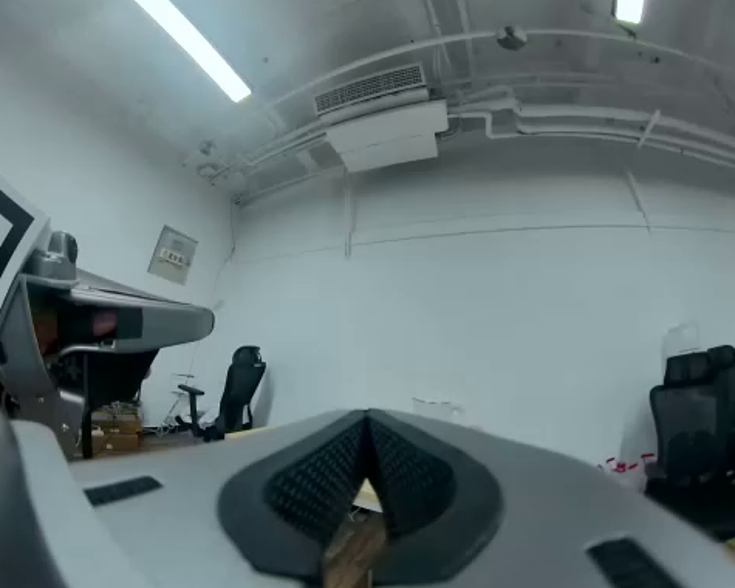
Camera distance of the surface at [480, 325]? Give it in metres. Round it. 1.4 m
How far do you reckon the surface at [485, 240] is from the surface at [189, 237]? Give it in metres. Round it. 2.8 m
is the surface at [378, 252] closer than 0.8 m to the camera no
